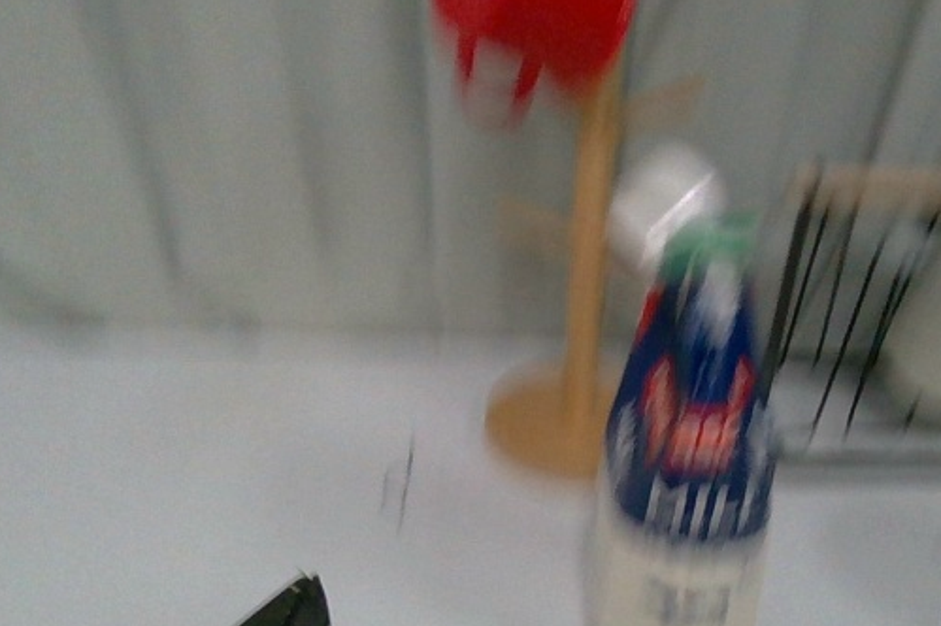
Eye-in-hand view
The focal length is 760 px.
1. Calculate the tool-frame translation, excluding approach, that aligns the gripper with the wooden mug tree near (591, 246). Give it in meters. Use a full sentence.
The in-plane displacement from the gripper axis to the wooden mug tree near (591, 246) amounts to 0.01 m to the right and 0.06 m down.
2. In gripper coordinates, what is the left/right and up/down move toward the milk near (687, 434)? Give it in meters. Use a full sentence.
The sideways and vertical offset from the gripper's axis to the milk near (687, 434) is 0.04 m to the right and 0.06 m down.
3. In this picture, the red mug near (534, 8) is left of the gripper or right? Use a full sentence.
The red mug near (534, 8) is positioned to the gripper's left.
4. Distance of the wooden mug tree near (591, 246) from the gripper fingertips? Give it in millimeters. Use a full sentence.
The gap between the jaw tips and the wooden mug tree near (591, 246) is about 350 mm.
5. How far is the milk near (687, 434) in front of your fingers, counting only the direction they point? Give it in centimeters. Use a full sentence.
For the fingertips to be even with the milk near (687, 434), the arm must advance 14 cm.
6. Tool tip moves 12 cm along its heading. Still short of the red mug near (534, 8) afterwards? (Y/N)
Y
